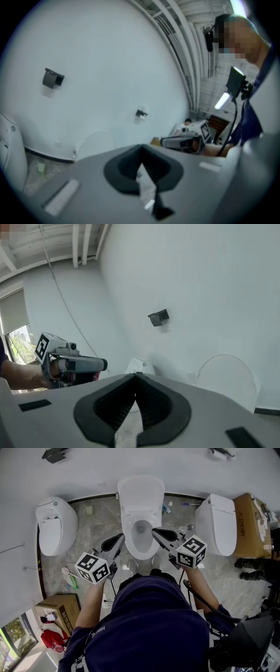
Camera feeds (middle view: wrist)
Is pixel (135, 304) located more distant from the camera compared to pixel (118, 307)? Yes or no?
no
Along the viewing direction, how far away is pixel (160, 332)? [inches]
41.8 inches
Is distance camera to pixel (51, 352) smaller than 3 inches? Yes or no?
no
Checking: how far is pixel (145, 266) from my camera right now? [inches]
31.5 inches
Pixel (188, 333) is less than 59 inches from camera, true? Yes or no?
yes
